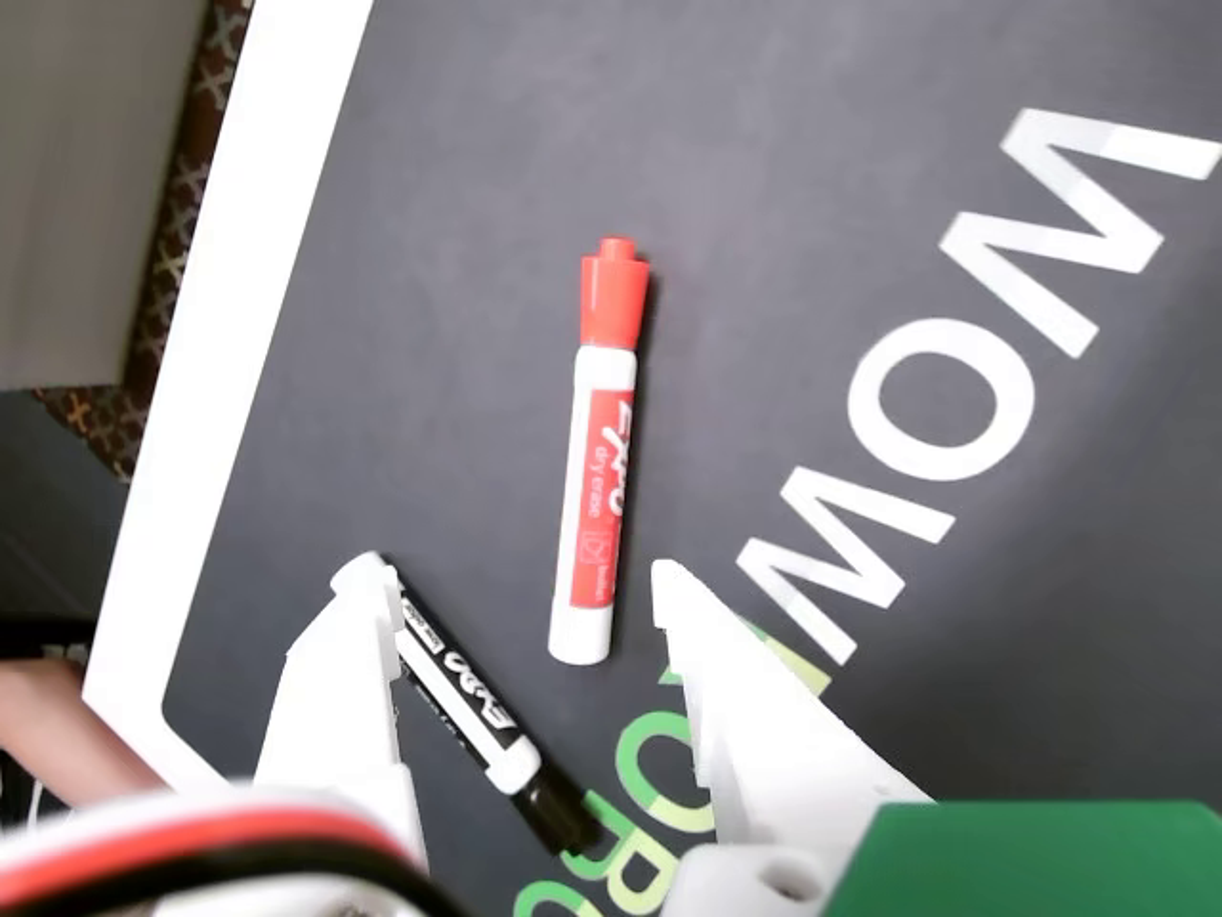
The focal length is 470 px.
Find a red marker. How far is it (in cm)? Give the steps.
Location: (594, 476)
Edge pixels: (580, 665), (618, 237)
Apparent span = sqrt((618 - 580)^2 + (665 - 237)^2) = 430 px
Real span: about 15.1 cm
Depth = focal length * real span / apparent span = 470 * 15.1 / 430 = 16.5 cm
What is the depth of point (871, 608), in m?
0.150
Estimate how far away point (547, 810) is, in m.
0.194
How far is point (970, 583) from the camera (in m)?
0.138
